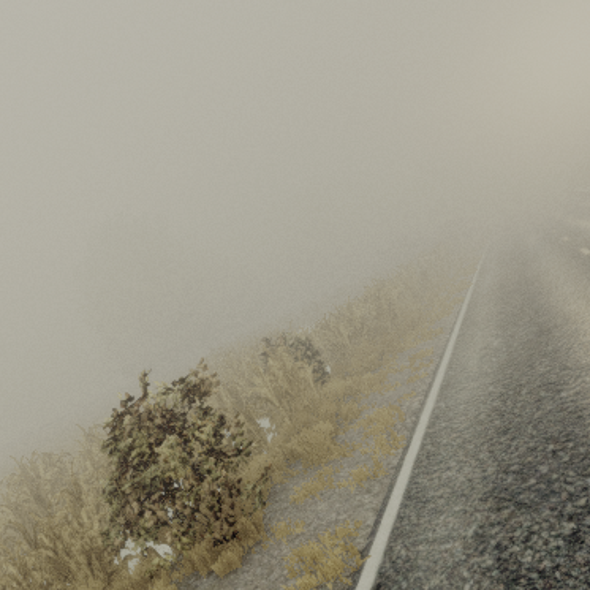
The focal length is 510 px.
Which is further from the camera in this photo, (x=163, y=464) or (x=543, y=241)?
(x=543, y=241)

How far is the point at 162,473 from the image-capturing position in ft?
19.5

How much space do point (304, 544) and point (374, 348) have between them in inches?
367

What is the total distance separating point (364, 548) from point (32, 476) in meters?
10.3

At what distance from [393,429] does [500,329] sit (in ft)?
14.5

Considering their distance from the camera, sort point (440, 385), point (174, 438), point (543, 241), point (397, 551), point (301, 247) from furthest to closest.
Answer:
point (301, 247) > point (543, 241) > point (440, 385) > point (174, 438) > point (397, 551)

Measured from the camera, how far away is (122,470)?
673 cm

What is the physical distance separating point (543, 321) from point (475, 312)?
4575mm

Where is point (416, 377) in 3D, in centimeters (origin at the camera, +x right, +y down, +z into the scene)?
(259, 185, 1115)

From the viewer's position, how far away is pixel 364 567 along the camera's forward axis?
4.64 m

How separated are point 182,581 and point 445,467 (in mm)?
3631

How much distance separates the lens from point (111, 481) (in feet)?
22.4

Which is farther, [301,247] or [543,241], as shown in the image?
[301,247]

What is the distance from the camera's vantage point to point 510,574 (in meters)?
3.73

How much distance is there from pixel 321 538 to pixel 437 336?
10.4 metres

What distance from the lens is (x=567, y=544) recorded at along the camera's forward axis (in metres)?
3.84

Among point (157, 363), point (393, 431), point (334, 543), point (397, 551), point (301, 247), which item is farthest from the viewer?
point (301, 247)

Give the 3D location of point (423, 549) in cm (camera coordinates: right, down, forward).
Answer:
(117, 236, 451)

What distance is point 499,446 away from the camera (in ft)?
19.6

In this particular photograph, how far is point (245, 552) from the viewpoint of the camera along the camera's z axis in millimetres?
6088

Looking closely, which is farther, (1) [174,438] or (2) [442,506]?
(1) [174,438]
